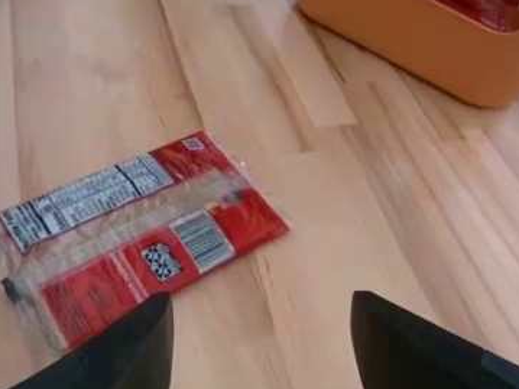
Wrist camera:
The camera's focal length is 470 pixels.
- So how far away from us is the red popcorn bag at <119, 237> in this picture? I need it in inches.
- 11.5 in
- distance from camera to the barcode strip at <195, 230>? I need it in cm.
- 30.3 cm
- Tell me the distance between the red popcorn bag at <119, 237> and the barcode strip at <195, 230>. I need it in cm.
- 4.9 cm
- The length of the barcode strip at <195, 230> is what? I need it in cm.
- 3.8 cm
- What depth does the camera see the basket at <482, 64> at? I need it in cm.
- 40.0 cm
